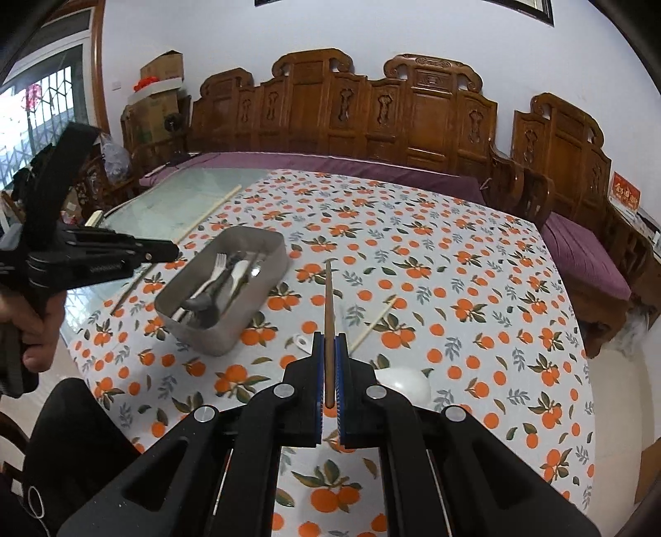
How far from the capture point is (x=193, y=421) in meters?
0.061

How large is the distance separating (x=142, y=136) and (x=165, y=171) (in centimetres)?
54.6

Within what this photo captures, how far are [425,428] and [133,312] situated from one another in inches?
17.75

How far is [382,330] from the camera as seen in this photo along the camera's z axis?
0.322 meters

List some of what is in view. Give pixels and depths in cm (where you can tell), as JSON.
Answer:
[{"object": "tray", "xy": [264, 285], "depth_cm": 34.9}, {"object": "dark brown chopstick", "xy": [327, 298]}]

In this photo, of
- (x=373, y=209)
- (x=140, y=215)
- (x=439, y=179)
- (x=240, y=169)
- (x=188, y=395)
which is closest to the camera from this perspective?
(x=188, y=395)

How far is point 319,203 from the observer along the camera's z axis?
1.950ft

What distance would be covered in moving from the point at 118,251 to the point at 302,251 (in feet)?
1.095

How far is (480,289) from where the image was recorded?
1.217ft

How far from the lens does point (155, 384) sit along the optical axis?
24.9cm

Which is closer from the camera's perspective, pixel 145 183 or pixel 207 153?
pixel 145 183

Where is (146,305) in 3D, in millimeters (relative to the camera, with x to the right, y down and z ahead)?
(-308, 46, 349)

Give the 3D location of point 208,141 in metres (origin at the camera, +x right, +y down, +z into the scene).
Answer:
(-0.931, -1.058, 1.600)

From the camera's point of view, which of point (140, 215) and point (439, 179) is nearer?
point (140, 215)

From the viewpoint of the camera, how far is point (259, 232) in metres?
0.409

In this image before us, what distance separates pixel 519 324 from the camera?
313 millimetres

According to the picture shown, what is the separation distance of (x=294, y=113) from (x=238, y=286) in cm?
136.6

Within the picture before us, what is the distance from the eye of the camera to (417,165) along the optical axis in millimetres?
1171
